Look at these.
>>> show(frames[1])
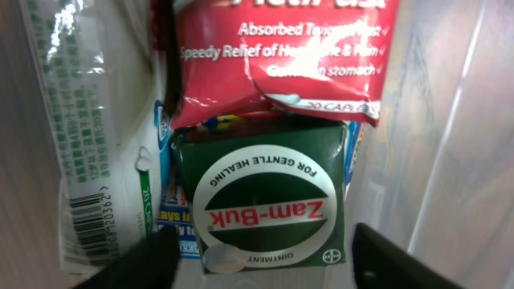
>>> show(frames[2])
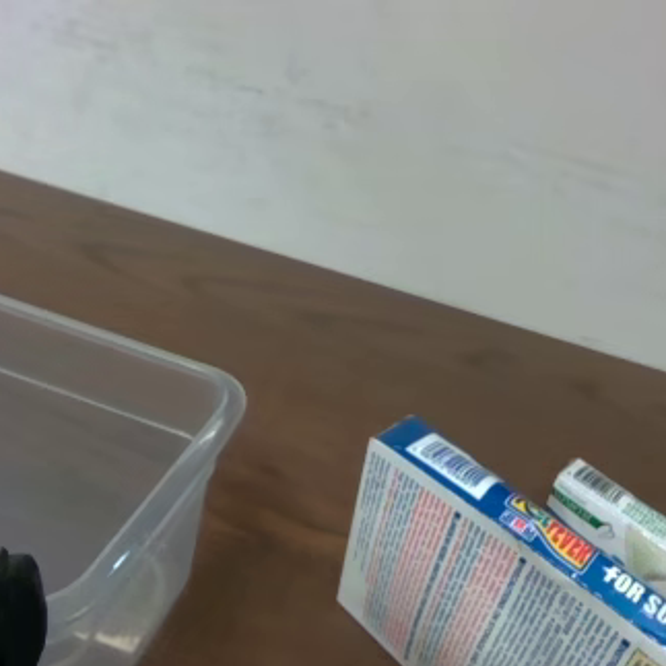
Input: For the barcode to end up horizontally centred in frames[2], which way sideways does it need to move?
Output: left
